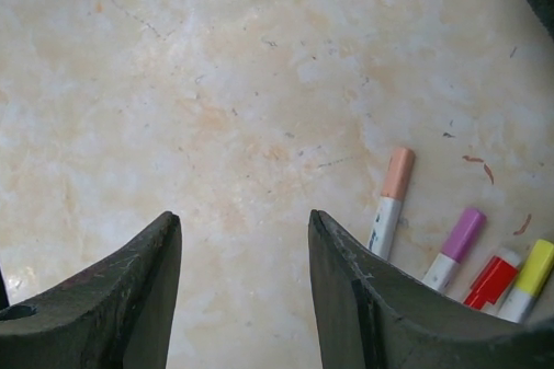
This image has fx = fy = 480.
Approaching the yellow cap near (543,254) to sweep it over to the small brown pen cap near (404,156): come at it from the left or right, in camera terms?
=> right
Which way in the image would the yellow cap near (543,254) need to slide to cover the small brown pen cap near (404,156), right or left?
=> left
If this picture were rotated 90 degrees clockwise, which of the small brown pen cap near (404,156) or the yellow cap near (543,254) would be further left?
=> the yellow cap
